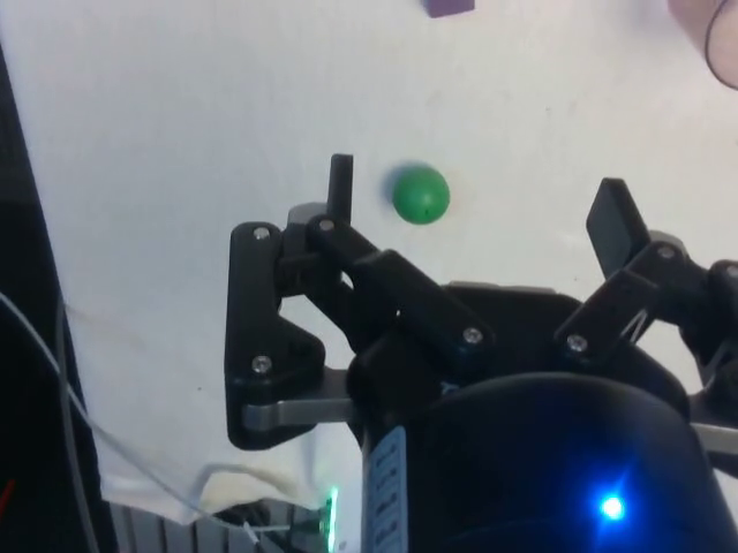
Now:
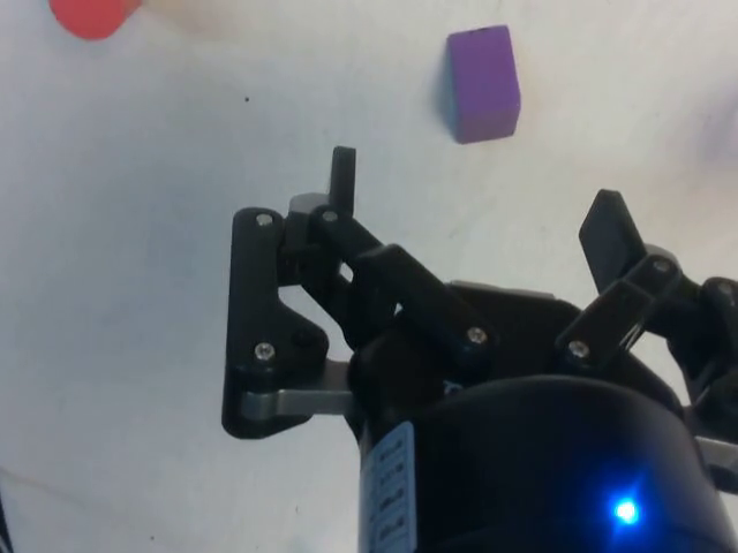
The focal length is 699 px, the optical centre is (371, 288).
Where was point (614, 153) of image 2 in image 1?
[553, 26]
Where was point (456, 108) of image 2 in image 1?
out of view
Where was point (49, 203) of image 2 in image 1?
[106, 84]
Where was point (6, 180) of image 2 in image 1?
[73, 65]
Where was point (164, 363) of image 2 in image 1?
[201, 225]
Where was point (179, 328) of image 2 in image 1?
[211, 194]
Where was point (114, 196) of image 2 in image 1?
[157, 76]
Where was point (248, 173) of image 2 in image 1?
[260, 53]
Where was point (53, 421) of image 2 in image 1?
[114, 279]
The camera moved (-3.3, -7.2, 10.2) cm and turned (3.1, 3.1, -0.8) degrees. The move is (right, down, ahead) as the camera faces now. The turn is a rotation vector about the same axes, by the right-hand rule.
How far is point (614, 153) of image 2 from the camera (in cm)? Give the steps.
In image 1: (553, 26)
Lens distortion: small
With the camera's turn undone = (553, 26) rotated by (-3.1, -3.1, 0.8) degrees = (513, 73)
Parallax in x = 513 - 614 = -101 px
Pixels from centre = 513 - 371 = 142 px
Depth = (focal length * move right - pixels from centre * move ahead) / parallax = (699 * (-3.3) - 142 * 10.2) / (-101) = (-2306.7 - 1448.4) / (-101) = -3755.1 / (-101) = 37.2 cm
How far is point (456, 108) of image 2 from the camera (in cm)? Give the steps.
In image 1: out of view, so can't triangulate
Depth: about 34.5 cm
